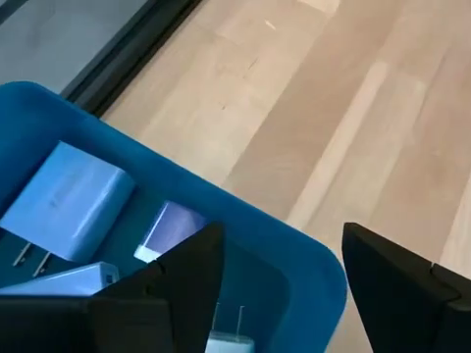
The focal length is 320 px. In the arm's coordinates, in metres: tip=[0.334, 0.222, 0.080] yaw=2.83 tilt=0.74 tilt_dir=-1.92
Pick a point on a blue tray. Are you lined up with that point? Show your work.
Blue tray: pixel (284, 279)
Going straight down, the gripper lands at: (266, 267)
Gap right in the image ≈ 0.011 m
Gap up in the image ≈ -0.007 m
Image right, in the arm's axes = (cos(yaw), sin(yaw)) = (cos(2.83), sin(2.83)) = (-0.952, 0.307)
Image up, in the arm's axes = (-sin(yaw), cos(yaw)) = (-0.307, -0.952)
Move = gap right × image right + gap up × image up = 0.011 × (-0.952, 0.307) + (-0.007) × (-0.307, -0.952) = (-0.008, 0.010) m
Target = tip + move = (0.334, 0.222) + (-0.008, 0.010) = (0.326, 0.232) m
Distance to move = √((-0.008)² + 0.010²) = 0.013 m
Lined up (within 0.02 m)? 0.013 < 0.02, so yes
